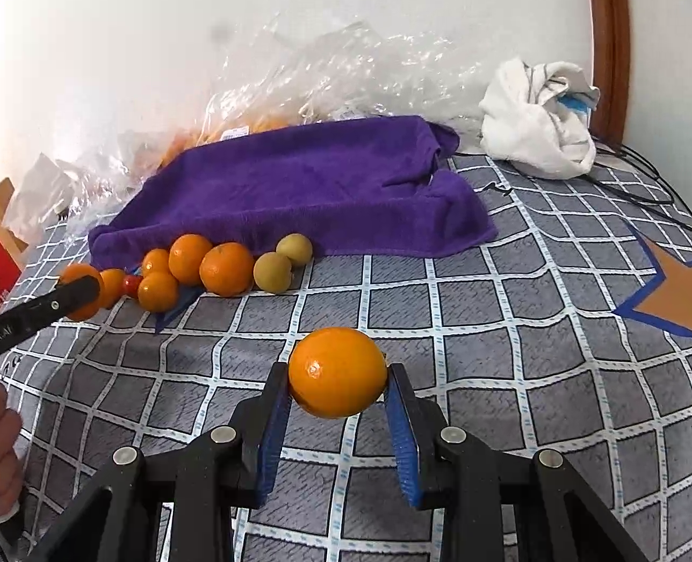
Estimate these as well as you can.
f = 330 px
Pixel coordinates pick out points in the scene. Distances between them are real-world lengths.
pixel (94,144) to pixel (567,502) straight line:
0.86 metres.
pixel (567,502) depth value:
0.05 metres.
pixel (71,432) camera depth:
0.15 metres.
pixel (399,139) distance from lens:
0.35 metres.
